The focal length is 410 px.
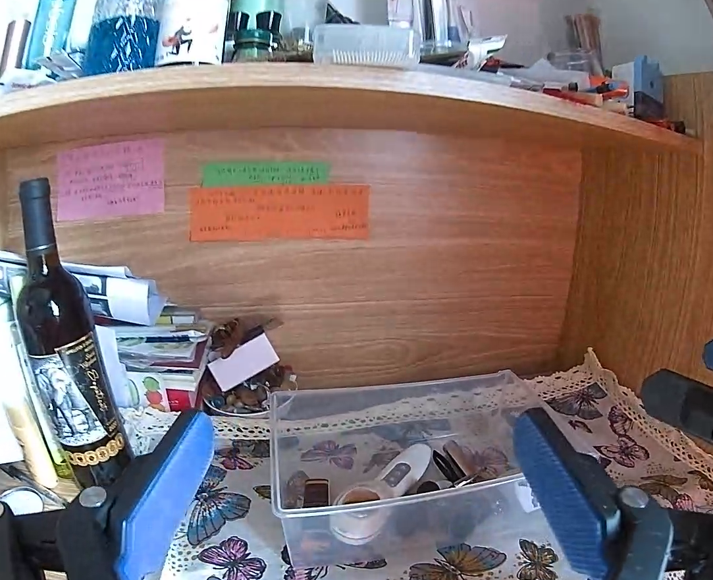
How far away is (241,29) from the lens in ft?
0.836

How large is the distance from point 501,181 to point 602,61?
0.738 feet

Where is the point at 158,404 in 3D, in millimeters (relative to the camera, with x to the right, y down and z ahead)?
(-196, 111, 355)

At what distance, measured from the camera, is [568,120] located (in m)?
0.268

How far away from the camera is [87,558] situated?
49mm

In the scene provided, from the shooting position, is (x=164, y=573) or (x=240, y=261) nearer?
(x=164, y=573)

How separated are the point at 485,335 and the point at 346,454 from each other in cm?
26.9

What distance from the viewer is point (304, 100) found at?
26.6 cm

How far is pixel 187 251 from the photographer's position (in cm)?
43.5

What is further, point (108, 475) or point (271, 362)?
point (271, 362)

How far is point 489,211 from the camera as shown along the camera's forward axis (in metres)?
0.496

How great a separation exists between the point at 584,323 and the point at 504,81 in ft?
1.318

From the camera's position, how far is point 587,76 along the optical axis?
28.4 cm

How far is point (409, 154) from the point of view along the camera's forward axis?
17.93 inches

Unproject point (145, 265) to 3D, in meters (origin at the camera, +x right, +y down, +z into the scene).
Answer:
(-0.248, -0.030, 0.428)

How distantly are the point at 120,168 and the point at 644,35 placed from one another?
0.682 m

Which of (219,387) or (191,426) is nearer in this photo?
(191,426)
